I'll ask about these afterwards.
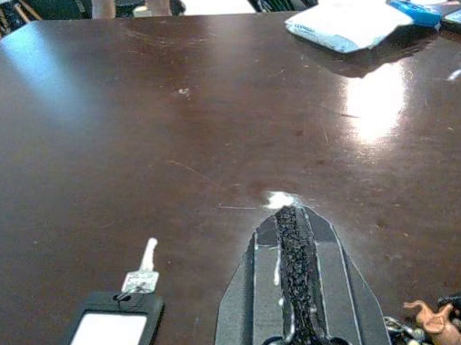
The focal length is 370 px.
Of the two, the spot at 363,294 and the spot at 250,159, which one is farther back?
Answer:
The spot at 250,159
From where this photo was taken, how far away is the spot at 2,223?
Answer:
36.5 centimetres
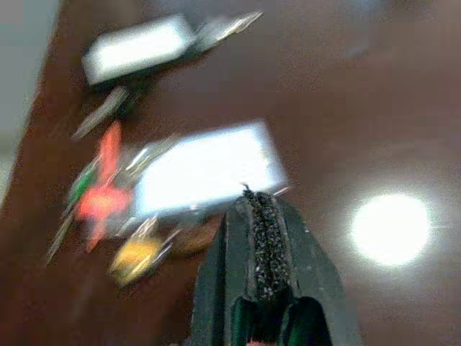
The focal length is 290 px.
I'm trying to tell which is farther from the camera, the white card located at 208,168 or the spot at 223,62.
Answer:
The spot at 223,62
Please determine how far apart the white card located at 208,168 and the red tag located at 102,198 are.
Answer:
6.8 centimetres
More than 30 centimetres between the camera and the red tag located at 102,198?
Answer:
No
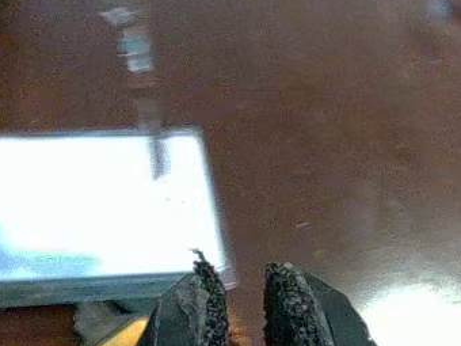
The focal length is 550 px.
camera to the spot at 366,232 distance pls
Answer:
15.4 centimetres
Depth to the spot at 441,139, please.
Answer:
18.0 centimetres
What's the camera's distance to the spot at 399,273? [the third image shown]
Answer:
14.8 centimetres
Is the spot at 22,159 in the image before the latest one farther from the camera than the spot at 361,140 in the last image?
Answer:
Yes
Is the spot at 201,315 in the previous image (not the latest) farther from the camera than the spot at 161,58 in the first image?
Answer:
No
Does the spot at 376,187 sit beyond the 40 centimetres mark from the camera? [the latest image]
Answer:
No
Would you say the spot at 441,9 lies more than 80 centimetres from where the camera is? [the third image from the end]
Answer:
No
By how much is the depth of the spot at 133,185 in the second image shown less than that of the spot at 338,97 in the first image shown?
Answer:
22.4 centimetres
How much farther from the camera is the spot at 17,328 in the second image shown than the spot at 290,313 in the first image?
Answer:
7.6 centimetres
